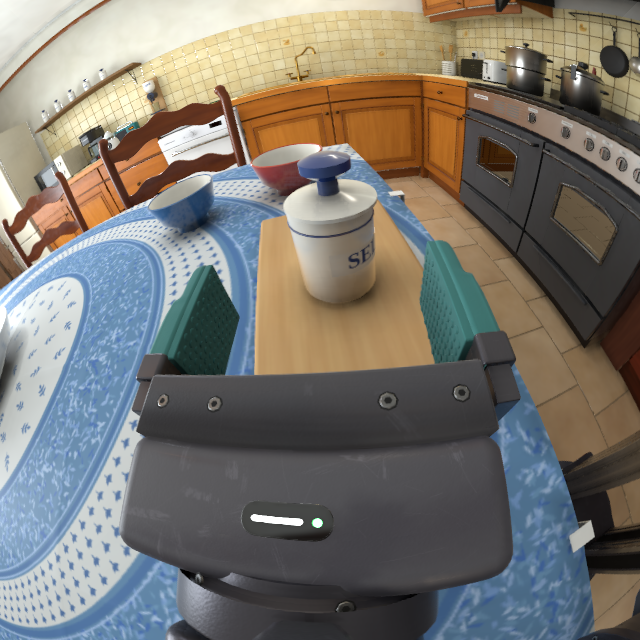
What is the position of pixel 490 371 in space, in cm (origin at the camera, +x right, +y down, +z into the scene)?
(4.7, 1.4, 6.8)

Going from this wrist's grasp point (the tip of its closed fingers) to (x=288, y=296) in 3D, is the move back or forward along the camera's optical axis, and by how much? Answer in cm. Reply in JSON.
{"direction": "forward", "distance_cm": 15.0}

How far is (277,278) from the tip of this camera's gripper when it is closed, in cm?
17.9

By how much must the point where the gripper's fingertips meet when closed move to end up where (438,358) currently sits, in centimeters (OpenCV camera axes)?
(4.8, 3.3, -2.3)

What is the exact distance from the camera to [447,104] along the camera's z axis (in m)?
1.341

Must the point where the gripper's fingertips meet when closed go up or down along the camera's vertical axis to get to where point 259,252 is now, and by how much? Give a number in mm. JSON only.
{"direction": "up", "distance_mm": 67}

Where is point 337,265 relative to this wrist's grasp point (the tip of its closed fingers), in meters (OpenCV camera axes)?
(0.014, -0.026, 0.094)

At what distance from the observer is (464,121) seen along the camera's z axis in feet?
4.158

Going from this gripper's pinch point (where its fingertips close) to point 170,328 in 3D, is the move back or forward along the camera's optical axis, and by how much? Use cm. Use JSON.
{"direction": "back", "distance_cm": 3.3}

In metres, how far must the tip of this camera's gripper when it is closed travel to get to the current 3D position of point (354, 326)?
0.119

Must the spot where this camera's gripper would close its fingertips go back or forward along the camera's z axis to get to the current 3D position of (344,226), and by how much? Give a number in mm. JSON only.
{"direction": "forward", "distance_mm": 68}

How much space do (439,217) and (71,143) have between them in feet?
11.639

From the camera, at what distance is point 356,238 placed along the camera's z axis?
21.0 centimetres

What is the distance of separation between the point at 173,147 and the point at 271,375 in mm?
2210

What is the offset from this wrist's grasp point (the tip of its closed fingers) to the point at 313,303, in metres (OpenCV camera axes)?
(-0.007, 0.002, 0.138)

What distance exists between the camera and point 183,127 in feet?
5.049

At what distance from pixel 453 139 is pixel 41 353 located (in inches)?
86.40

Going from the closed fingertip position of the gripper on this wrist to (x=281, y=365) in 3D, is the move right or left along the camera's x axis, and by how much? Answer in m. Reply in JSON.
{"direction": "left", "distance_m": 0.032}

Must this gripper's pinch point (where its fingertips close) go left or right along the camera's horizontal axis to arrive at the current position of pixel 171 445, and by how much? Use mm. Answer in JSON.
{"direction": "left", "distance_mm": 39}

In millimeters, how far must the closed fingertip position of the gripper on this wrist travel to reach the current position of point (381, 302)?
138
